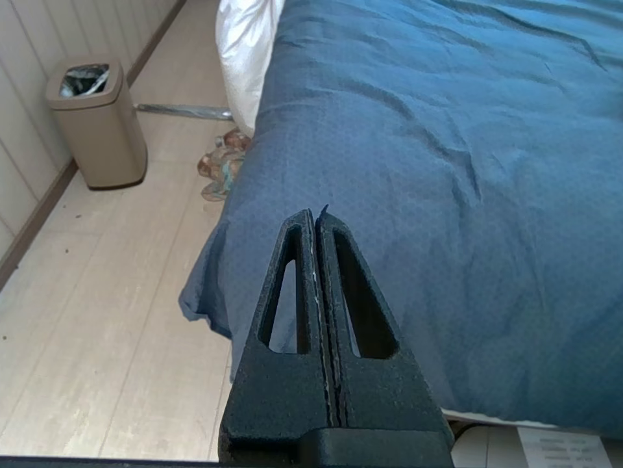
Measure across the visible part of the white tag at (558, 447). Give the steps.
Actual span ≈ 10.5 cm
Edge pixels: (522, 447), (603, 447)
Span in the image = 603 − 522 = 81 px
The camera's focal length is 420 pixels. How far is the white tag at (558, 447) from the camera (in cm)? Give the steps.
Depth = focal length × actual span ÷ span in the image = 420 × 10.5 ÷ 81 = 54.4 cm
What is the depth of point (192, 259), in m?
1.112
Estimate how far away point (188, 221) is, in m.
1.189
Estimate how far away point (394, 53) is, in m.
0.510
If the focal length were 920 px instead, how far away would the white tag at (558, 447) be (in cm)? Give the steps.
Depth = focal length × actual span ÷ span in the image = 920 × 10.5 ÷ 81 = 119.3 cm
